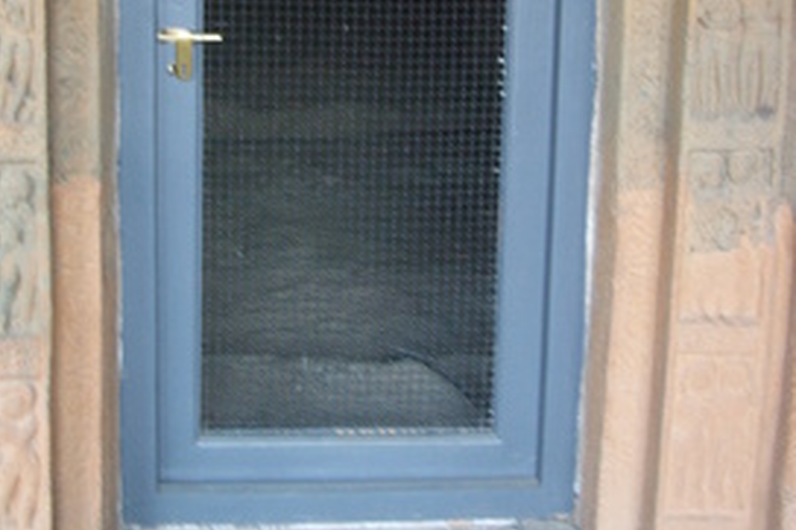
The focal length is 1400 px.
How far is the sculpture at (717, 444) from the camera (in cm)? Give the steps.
Edge pixels: (713, 356), (713, 513)
Physical size ≈ 31.6 cm
Apparent size = 513 - 356 = 157 px
Distance = focal length * physical size / apparent size = 1400 * 31.6 / 157 = 281.8 cm
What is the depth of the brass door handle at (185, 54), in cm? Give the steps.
Edge pixels: (157, 40), (222, 40)
Physical size ≈ 14.0 cm
Apparent size = 222 - 157 = 65 px
Distance = focal length * physical size / apparent size = 1400 * 14.0 / 65 = 301.5 cm
